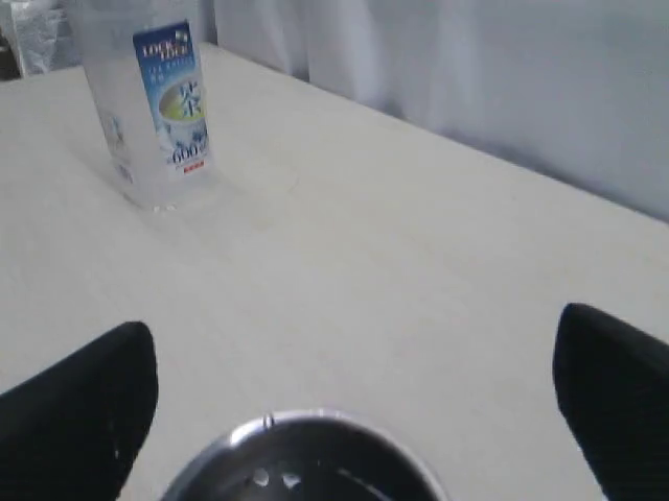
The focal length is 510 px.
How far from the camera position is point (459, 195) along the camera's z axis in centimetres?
39.5

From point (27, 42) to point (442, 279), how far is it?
2.548 m

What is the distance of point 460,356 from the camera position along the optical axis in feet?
0.876

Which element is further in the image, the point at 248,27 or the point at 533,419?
the point at 248,27

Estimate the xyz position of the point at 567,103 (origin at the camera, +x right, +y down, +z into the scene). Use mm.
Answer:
(171, -92, 380)

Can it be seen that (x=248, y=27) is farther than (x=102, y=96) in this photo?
Yes

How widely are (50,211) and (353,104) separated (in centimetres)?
30.7

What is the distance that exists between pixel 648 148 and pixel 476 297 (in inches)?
6.47

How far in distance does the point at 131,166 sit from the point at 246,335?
156 millimetres

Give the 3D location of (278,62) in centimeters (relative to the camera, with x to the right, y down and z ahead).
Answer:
(-6.6, -20.3, 62.7)

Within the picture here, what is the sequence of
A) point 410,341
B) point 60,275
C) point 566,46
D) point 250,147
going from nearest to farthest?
1. point 410,341
2. point 60,275
3. point 566,46
4. point 250,147

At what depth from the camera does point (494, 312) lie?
293 millimetres

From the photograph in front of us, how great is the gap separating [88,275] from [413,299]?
7.71 inches

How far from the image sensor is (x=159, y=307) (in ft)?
0.955

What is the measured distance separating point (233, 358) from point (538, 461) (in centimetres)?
14.7

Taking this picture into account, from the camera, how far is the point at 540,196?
395mm

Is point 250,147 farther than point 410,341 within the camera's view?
Yes

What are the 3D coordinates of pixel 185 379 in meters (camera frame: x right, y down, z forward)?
(-0.071, 0.072, 0.250)

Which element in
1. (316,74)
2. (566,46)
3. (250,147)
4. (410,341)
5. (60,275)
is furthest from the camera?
(316,74)

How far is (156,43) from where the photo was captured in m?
0.313

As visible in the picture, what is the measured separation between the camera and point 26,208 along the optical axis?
376 millimetres

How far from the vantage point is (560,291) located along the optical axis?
0.307 m

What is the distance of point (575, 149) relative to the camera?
39.1cm
